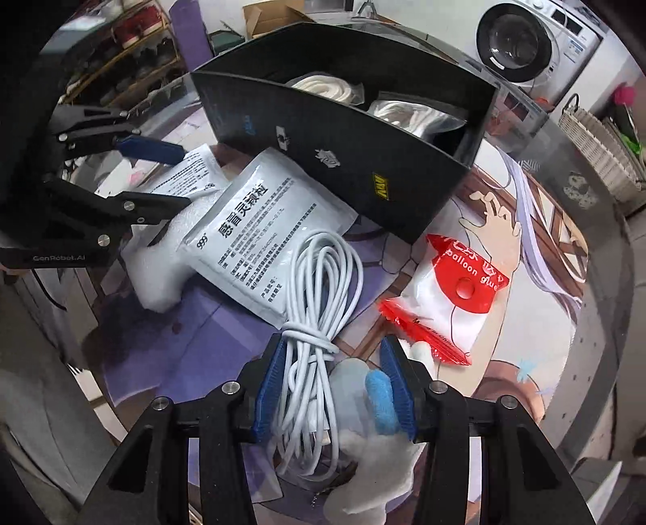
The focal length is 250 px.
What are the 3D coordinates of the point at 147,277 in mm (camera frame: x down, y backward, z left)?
(-1, -110, 104)

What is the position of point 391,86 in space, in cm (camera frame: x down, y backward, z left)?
(-15.7, -15.3, -4.7)

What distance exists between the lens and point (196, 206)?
0.131 meters

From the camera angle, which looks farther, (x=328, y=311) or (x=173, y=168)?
(x=173, y=168)

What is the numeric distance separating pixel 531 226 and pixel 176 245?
257mm

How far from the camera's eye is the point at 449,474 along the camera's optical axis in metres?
0.038

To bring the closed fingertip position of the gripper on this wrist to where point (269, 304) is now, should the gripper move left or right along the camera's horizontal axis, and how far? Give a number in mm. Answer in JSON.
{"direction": "left", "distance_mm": 33}

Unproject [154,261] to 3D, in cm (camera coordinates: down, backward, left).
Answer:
(-1.0, -11.2, 10.1)

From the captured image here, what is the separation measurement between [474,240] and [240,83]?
173 millimetres

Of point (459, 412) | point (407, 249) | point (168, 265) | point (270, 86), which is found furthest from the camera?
point (407, 249)

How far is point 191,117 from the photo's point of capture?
17.5cm

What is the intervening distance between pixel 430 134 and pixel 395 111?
3.4cm

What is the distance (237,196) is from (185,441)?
0.114 metres

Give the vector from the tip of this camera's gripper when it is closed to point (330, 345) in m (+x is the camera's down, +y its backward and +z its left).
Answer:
(-0.008, 0.025, 0.002)

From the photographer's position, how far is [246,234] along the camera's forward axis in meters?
0.118

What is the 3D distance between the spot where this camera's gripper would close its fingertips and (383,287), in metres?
0.042

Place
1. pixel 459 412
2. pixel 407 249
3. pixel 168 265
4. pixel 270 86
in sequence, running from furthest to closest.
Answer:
pixel 407 249, pixel 168 265, pixel 270 86, pixel 459 412

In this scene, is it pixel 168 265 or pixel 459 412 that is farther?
pixel 168 265

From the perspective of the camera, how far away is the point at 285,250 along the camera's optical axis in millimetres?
126

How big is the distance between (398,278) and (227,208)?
3.96 inches

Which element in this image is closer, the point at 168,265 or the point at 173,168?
the point at 168,265

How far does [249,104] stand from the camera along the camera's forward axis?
0.355 feet

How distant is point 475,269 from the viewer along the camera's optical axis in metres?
0.116

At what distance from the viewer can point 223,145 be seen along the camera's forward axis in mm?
162

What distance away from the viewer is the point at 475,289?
0.114 m

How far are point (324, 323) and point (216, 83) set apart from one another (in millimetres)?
154

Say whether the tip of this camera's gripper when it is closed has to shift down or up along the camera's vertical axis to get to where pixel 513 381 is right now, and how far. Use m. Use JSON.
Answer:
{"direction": "down", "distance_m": 0.031}
